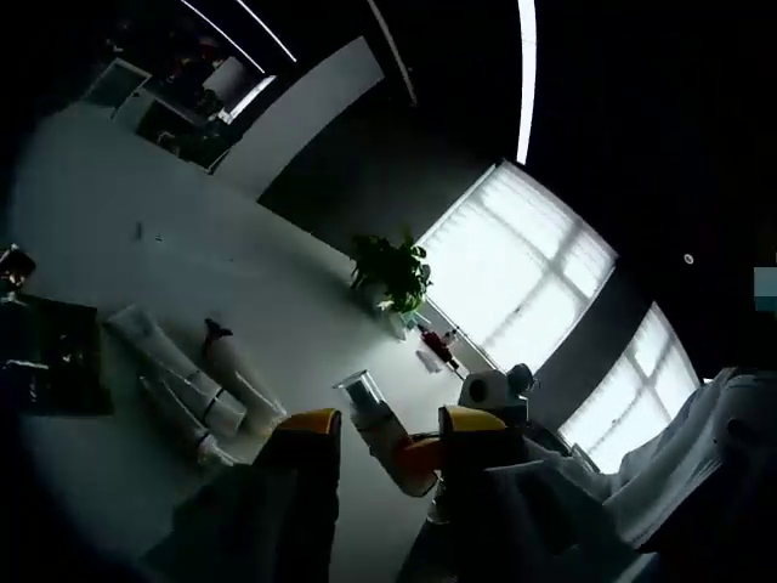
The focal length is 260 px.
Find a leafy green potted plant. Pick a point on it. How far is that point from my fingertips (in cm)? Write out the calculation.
Where the fingertips would meet: pixel (388, 390), depth ≈ 12.4 cm
Leafy green potted plant: pixel (392, 273), depth ≈ 101.1 cm
Forward = object depth - fingertip depth = 101.1 - 12.4 = 88.7 cm
Right of the fingertips ≈ 0.1 cm
Down from the fingertips ≈ -12.1 cm
Straight-line distance = √(forward² + right² + down²) = √(88.7² + 0.1² + (-12.1)²) = 89.5 cm
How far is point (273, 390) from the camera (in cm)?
30.7
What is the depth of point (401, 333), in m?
1.085
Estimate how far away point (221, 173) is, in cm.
204.6
